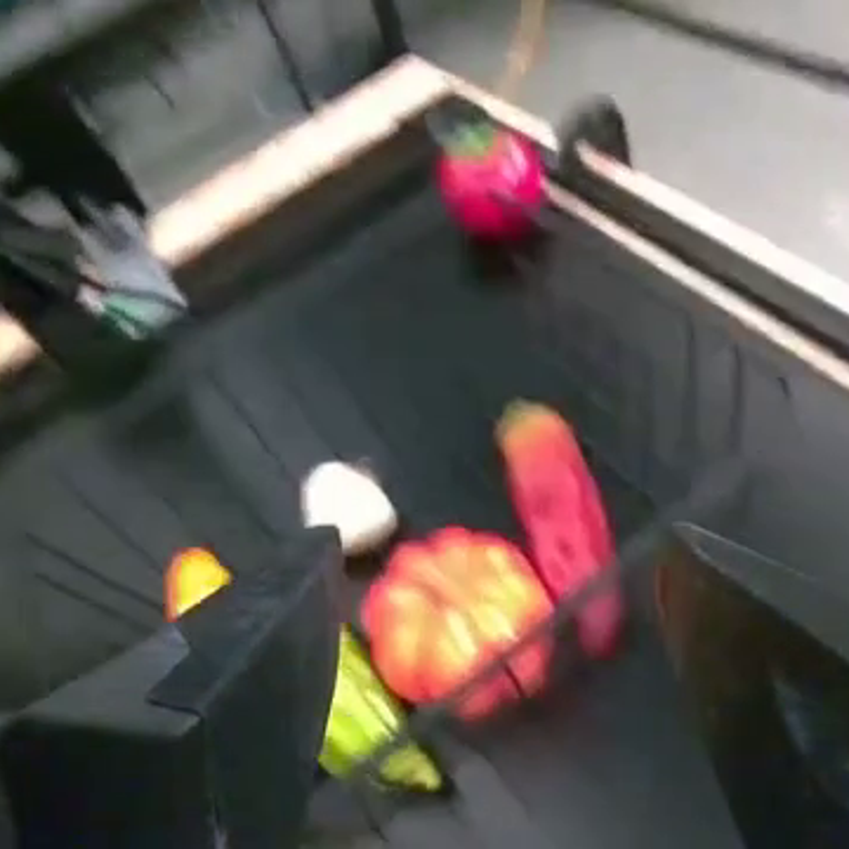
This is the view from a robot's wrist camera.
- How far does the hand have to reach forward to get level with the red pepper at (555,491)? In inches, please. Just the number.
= 10
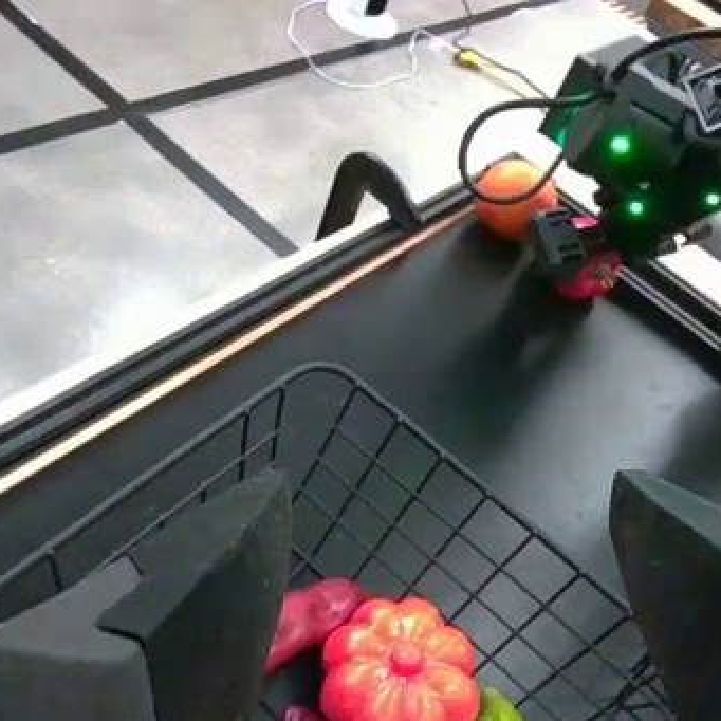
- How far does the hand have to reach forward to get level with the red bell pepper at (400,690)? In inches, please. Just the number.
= 6
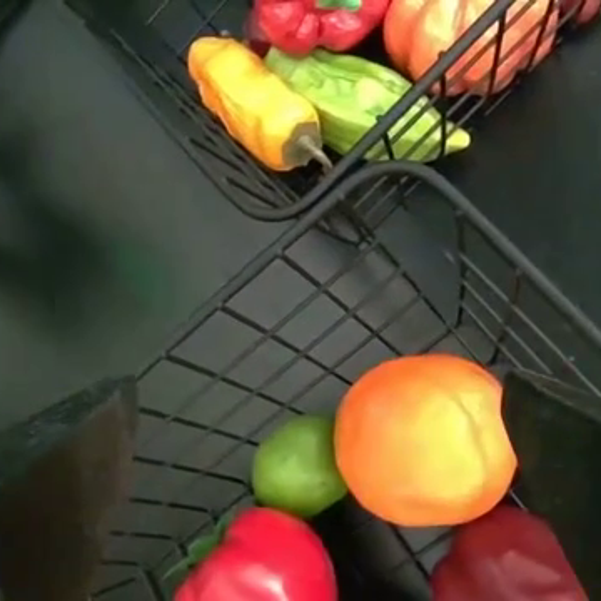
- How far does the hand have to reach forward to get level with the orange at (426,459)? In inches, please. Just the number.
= 3
